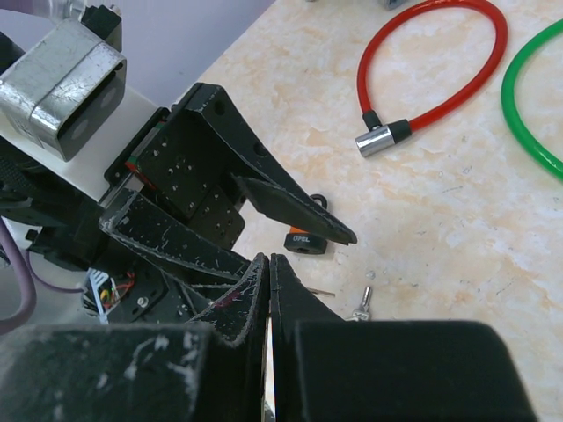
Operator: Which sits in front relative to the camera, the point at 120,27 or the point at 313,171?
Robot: The point at 120,27.
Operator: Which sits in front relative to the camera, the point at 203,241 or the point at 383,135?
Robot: The point at 203,241.
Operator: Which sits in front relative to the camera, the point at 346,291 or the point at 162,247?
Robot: The point at 162,247.
